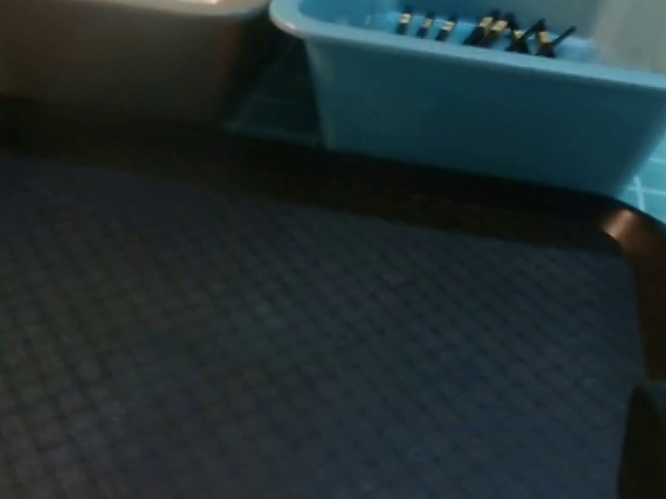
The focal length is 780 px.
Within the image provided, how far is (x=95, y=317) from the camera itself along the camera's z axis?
0.324 meters

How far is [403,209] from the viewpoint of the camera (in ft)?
1.309

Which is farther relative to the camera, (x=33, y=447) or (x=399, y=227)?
(x=399, y=227)

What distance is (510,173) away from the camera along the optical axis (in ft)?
1.339

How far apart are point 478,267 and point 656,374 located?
93mm

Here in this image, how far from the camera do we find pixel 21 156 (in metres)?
0.417

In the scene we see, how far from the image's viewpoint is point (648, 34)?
0.475 meters

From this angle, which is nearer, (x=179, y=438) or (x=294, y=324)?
(x=179, y=438)

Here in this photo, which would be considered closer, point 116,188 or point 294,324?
point 294,324

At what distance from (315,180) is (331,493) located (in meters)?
0.193

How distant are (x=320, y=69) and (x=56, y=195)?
141 millimetres

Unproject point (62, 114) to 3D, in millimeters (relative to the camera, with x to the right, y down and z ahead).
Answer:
(-147, -74, 442)

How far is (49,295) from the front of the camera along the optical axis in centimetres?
33.4

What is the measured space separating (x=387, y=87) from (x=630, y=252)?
0.474 feet

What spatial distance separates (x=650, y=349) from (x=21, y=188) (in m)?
0.302

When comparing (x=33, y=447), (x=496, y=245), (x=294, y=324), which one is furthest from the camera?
(x=496, y=245)

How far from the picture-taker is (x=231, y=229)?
377mm

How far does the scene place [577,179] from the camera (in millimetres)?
402

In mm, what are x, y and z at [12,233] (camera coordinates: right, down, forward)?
(-143, -7, 366)

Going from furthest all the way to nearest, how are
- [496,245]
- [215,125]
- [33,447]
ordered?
[215,125] → [496,245] → [33,447]

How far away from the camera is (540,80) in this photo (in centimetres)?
35.6

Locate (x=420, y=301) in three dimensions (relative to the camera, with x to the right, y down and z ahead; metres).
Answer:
(0.038, 0.023, 0.342)

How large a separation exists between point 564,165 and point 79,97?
0.864ft
